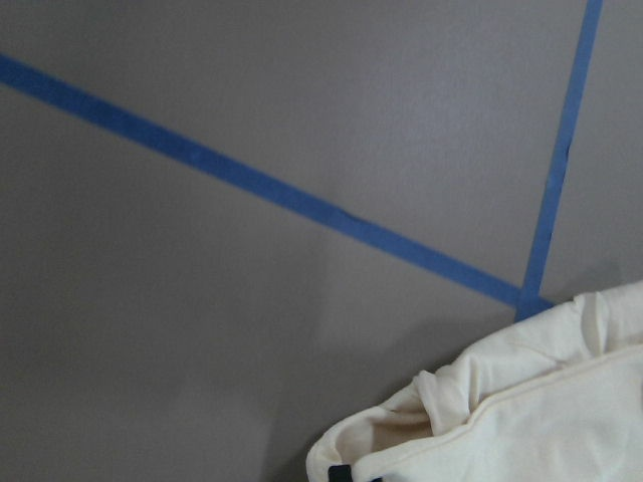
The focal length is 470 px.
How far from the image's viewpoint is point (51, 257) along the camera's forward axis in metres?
0.167

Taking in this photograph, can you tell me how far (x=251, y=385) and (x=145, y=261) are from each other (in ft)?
0.204

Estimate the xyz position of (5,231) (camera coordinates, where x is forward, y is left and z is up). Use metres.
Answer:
(0.164, 0.111, 0.004)

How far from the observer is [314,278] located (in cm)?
19.2

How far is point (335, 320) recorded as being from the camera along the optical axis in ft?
0.630

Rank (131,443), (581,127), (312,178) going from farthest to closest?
(581,127), (312,178), (131,443)

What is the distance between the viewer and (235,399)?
178 millimetres

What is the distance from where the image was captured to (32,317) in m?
0.163

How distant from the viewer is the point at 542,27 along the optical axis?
24.6 cm

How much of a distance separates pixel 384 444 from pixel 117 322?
11.4cm

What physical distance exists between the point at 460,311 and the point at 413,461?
0.221 ft

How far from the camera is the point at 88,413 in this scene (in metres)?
0.164

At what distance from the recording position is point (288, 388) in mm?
184

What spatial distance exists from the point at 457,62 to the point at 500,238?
0.088 meters

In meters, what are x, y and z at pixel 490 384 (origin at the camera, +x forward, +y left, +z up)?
(0.200, -0.072, -0.060)

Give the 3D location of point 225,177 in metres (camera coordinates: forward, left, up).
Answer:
(0.188, 0.039, 0.027)

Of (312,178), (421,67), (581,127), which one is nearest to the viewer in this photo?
(312,178)

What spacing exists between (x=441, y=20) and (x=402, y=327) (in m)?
0.150

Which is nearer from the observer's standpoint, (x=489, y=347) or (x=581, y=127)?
(x=489, y=347)

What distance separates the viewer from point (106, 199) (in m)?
0.174

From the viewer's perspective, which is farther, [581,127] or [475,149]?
[581,127]

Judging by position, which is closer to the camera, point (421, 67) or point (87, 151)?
point (87, 151)

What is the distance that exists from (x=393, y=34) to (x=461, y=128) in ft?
0.179
